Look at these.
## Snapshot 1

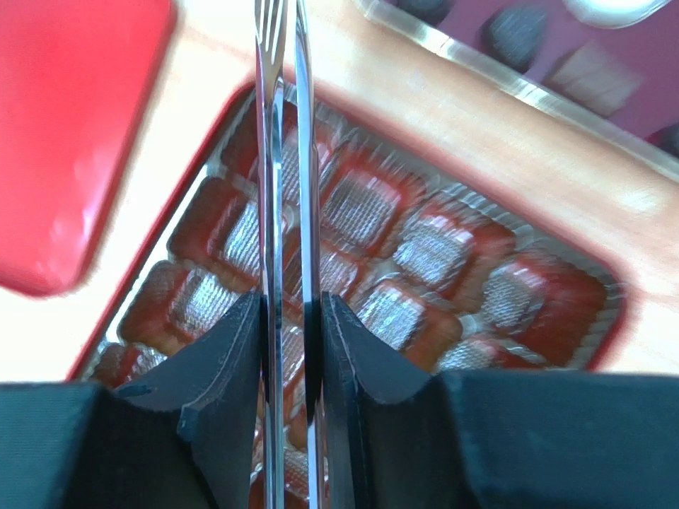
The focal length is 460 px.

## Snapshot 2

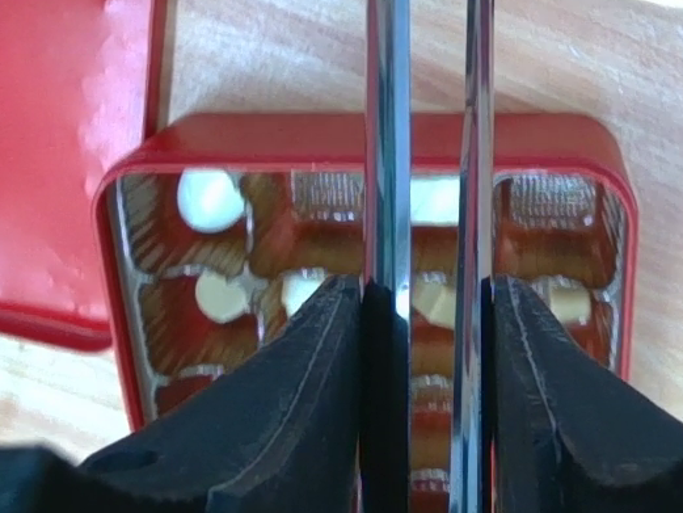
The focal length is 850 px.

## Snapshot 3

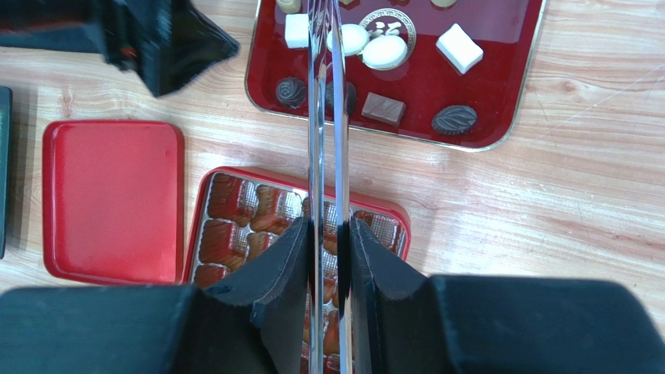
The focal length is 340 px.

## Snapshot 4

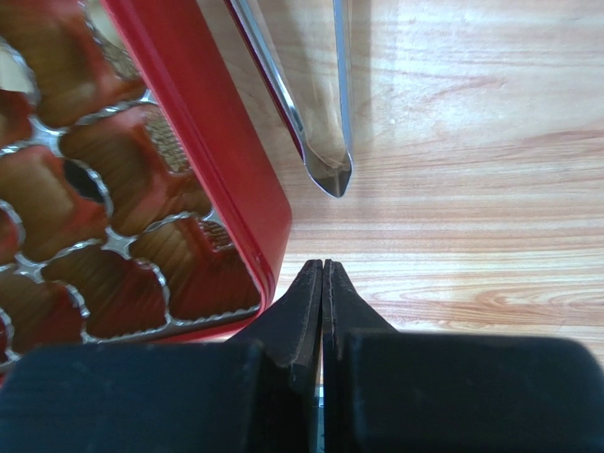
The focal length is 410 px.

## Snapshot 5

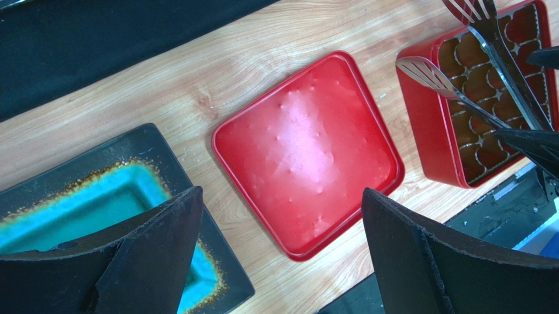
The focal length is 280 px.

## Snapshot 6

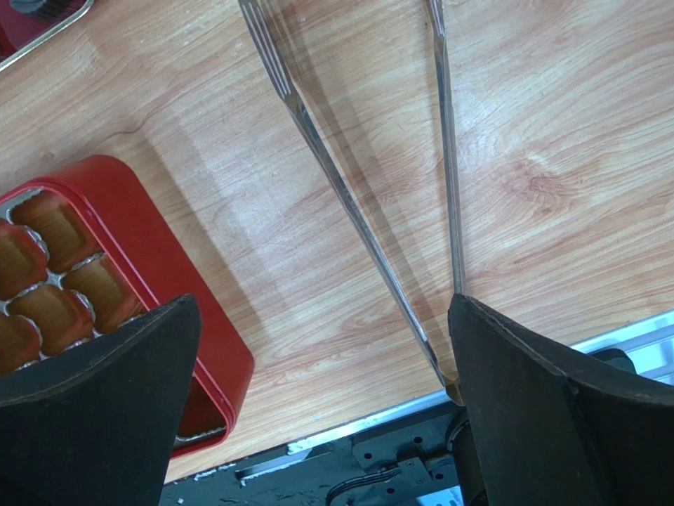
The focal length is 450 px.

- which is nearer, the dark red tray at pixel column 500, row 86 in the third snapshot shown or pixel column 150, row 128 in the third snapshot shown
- Looks like the dark red tray at pixel column 500, row 86 in the third snapshot shown.
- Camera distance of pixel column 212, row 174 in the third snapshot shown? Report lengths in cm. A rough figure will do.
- Approximately 29 cm.
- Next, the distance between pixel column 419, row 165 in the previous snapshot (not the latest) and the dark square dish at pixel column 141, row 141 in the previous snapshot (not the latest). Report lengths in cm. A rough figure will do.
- They're about 34 cm apart.
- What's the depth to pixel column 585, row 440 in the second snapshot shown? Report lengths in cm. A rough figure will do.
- The depth is 8 cm.
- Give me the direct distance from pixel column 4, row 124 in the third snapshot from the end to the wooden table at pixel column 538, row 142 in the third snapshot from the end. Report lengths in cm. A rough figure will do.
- Straight line: 21 cm.
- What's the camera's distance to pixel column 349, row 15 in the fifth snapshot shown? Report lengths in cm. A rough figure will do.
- Looks like 32 cm.
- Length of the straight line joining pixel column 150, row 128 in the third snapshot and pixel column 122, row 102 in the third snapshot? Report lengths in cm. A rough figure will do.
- Close to 5 cm.
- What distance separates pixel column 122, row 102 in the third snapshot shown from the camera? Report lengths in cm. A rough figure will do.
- The depth is 38 cm.
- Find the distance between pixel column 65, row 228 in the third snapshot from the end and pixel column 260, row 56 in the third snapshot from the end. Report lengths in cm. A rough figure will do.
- Just about 10 cm.
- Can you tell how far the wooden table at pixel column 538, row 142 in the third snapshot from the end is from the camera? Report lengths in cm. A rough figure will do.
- That's 17 cm.
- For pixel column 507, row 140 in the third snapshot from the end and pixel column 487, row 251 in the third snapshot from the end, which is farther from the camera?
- Pixel column 487, row 251 in the third snapshot from the end is deeper.
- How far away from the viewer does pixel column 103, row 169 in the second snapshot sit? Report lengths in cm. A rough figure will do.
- 36 cm.
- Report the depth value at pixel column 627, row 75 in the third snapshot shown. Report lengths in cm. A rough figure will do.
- Around 26 cm.
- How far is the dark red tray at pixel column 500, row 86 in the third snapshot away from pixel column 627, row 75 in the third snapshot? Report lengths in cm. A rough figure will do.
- It's about 9 cm.
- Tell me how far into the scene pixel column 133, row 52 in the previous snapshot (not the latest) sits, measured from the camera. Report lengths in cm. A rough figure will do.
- About 24 cm from the camera.
